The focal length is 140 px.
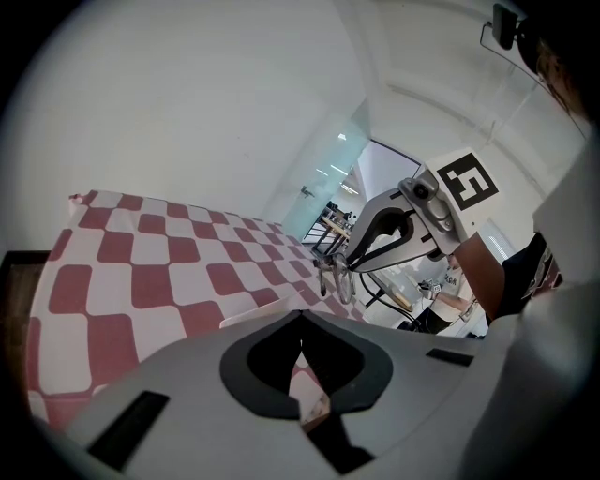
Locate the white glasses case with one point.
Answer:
(256, 314)

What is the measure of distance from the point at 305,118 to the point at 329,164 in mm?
696

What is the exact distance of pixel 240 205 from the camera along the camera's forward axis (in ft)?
3.995

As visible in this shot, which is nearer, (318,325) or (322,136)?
(318,325)

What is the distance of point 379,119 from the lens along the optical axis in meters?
1.741

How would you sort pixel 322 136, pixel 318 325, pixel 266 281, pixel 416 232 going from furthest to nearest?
1. pixel 322 136
2. pixel 266 281
3. pixel 416 232
4. pixel 318 325

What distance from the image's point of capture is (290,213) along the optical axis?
5.471ft

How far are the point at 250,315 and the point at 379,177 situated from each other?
123.63 inches

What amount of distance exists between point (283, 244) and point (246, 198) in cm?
84.8

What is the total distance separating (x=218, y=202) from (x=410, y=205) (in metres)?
1.222

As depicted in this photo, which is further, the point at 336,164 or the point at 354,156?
the point at 354,156

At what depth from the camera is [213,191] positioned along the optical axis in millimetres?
943

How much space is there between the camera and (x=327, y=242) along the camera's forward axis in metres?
3.677

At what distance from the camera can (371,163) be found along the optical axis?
2444mm

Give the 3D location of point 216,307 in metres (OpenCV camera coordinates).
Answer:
(-0.140, 0.113, 0.205)

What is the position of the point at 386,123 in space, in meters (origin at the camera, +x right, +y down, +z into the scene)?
(1.430, -1.939, 1.697)

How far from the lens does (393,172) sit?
6.812 feet

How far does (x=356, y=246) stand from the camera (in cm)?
16.0
